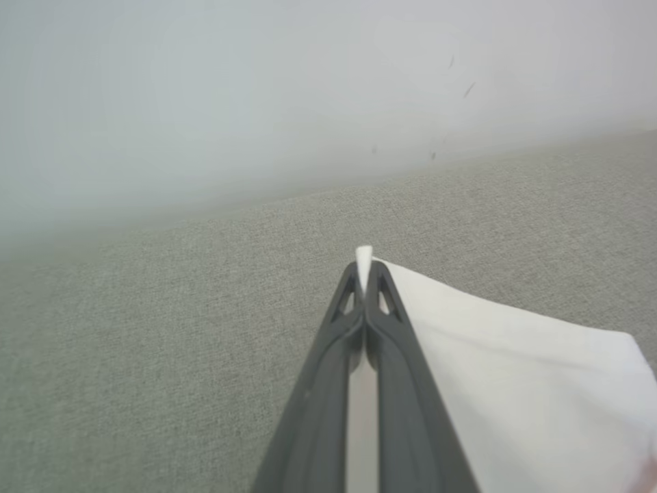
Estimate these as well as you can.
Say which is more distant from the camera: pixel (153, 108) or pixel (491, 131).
pixel (491, 131)
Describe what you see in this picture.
A dark two-fingered gripper pinches the edge of a white, cloth-like item above a grey textured surface, with a pale surface behind it.
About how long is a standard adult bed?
About 2 metres
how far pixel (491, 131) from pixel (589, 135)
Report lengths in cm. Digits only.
19.4
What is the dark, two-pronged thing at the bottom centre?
A gripper
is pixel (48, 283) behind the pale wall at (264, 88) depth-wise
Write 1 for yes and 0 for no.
0
